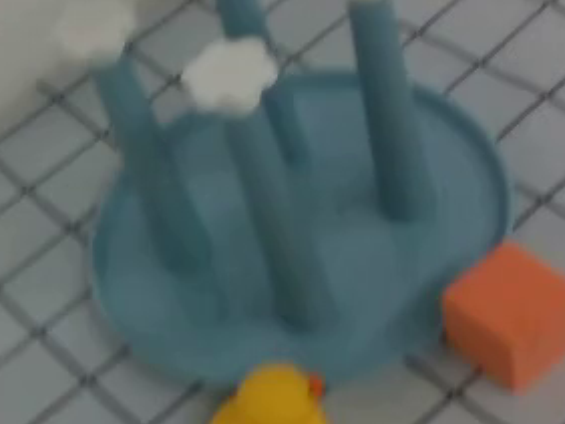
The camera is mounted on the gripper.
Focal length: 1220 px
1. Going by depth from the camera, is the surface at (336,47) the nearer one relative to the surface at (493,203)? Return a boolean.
False
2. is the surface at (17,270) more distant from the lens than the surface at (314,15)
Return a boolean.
False
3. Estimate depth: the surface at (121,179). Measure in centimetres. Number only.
59
